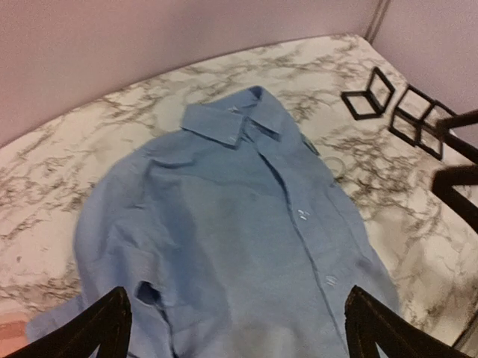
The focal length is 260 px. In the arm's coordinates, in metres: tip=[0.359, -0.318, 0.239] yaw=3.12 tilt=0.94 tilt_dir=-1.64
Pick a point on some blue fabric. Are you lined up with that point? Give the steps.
Blue fabric: at (231, 236)
Spot straight below the gripper: (228, 305)
Gap right in the picture ≈ 0.004 m
Gap up in the picture ≈ 0.077 m
Picture right, in the arm's axes = (cos(yaw), sin(yaw)) = (cos(3.12), sin(3.12)) = (-1.000, 0.022)
Picture up, in the arm's axes = (-sin(yaw), cos(yaw)) = (-0.022, -1.000)
Move = gap right × picture right + gap up × picture up = 0.004 × (-1.000, 0.022) + 0.077 × (-0.022, -1.000) = (-0.006, -0.077) m
Goal = tip + move = (0.359, -0.318) + (-0.006, -0.077) = (0.353, -0.395) m
Length of the move = √((-0.006)² + (-0.077)²) = 0.077 m
Lined up (within 0.02 m)? 0.077 ≥ 0.02, so no
